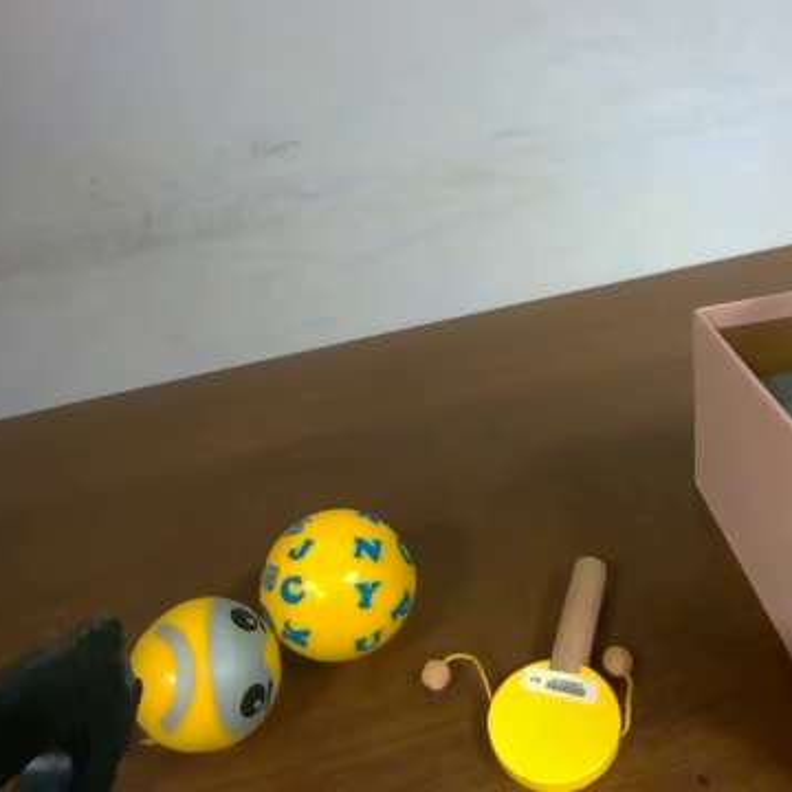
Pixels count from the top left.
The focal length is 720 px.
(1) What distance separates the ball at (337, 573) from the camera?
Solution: Close to 28.1 centimeters.
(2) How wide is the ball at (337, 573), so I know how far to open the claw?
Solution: I'd estimate 6.1 centimeters.
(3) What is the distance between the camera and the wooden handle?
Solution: I'd say 31.3 centimeters.
